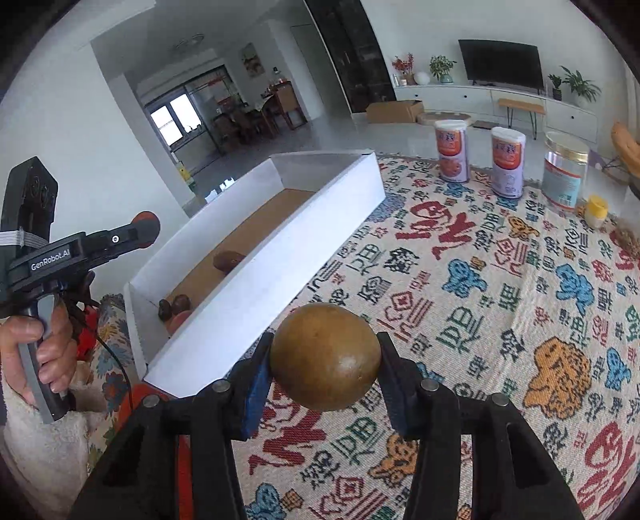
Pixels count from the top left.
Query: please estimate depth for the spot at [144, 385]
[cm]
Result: approximately 31.0 centimetres
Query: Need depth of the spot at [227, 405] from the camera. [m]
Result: approximately 0.067 metres
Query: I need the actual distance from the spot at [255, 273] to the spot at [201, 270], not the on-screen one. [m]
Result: approximately 0.278 metres
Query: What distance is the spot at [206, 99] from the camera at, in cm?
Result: approximately 378.0 centimetres
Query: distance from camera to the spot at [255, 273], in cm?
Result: approximately 29.3 centimetres
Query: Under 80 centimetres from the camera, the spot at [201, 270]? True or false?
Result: true
